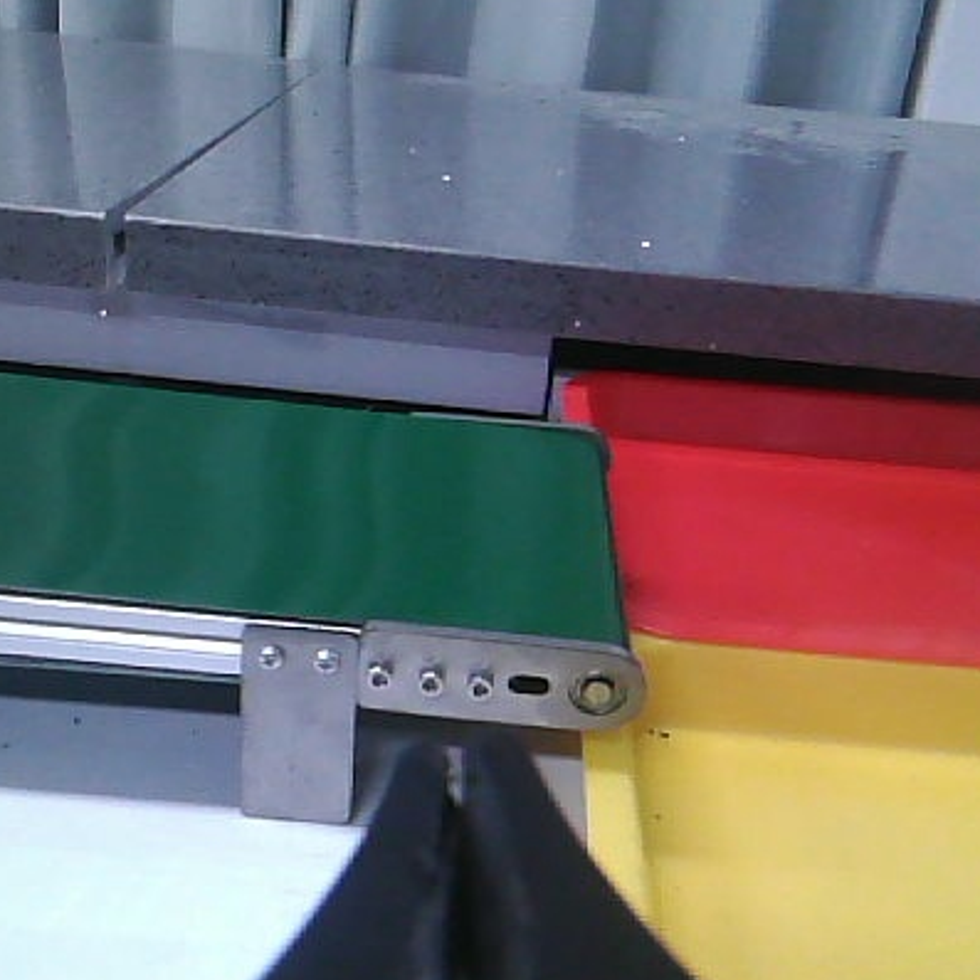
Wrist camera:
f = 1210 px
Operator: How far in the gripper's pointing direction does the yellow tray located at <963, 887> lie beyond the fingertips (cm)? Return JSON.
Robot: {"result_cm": 20.1}
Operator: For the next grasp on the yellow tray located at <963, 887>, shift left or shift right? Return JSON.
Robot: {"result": "right"}
